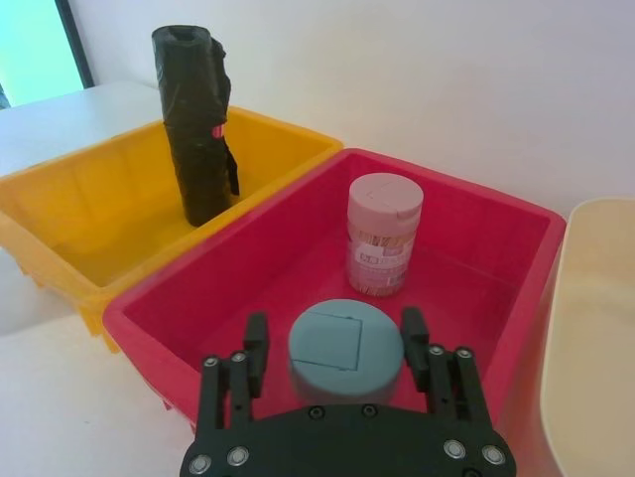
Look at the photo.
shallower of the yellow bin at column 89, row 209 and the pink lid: the pink lid
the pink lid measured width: 5cm
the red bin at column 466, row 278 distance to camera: 31cm
